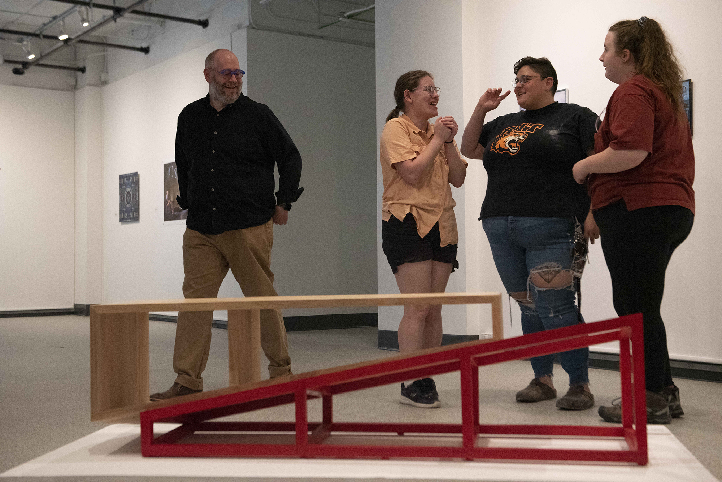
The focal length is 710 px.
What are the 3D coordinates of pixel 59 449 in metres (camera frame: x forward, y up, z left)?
(2.07, -0.61, 0.89)

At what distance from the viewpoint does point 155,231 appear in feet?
27.7

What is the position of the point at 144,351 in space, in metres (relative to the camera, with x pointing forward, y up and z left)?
(2.04, -0.32, 0.62)

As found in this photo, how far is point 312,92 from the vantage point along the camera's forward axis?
715cm

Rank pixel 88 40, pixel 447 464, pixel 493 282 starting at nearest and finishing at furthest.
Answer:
pixel 447 464
pixel 493 282
pixel 88 40

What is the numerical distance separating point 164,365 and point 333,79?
3.86m

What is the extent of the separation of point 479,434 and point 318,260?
5.15 m

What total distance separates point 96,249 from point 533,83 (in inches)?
315

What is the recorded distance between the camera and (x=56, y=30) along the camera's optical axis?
30.3 feet

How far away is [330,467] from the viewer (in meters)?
1.76

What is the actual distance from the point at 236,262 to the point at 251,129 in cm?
61

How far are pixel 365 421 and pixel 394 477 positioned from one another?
2.94 feet

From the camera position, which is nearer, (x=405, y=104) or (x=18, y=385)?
(x=405, y=104)

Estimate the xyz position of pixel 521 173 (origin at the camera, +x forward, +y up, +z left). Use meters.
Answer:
(2.83, 0.27, -0.64)

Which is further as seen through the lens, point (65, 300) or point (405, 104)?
point (65, 300)

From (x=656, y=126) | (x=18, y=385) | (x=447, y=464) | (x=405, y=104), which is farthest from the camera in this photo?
(x=18, y=385)

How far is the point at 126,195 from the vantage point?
9.02 m

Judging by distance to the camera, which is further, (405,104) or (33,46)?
(33,46)

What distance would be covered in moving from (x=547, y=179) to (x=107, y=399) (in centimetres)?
181

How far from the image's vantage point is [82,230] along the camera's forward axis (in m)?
9.66

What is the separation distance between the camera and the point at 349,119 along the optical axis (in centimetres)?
740

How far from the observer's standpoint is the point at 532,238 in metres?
2.79

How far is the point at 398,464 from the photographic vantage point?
1791mm
